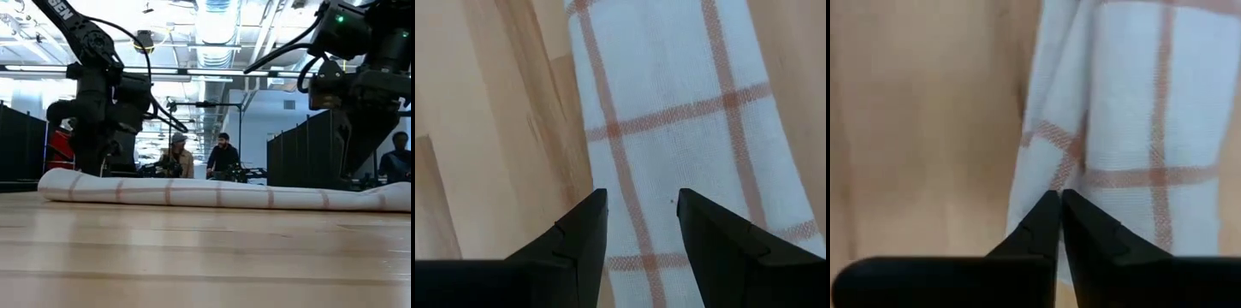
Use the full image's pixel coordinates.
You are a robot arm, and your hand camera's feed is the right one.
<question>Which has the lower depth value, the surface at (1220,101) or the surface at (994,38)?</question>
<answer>the surface at (994,38)</answer>
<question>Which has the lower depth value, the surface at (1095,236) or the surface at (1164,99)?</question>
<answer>the surface at (1095,236)</answer>
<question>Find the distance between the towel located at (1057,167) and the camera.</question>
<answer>12.1 centimetres</answer>
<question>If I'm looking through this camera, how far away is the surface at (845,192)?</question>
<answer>11.6 centimetres</answer>
